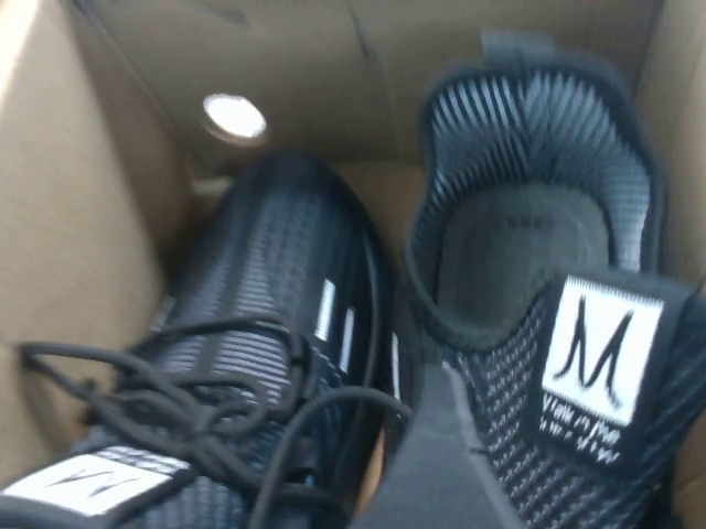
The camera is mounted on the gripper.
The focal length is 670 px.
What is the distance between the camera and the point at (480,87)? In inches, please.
7.5

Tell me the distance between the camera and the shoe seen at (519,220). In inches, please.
8.1

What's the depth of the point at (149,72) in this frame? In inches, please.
9.9

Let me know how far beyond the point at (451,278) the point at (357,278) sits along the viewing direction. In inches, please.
1.6

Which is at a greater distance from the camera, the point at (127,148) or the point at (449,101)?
point at (127,148)

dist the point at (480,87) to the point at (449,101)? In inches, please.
0.4

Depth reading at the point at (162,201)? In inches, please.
11.3

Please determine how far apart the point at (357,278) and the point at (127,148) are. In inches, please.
4.1

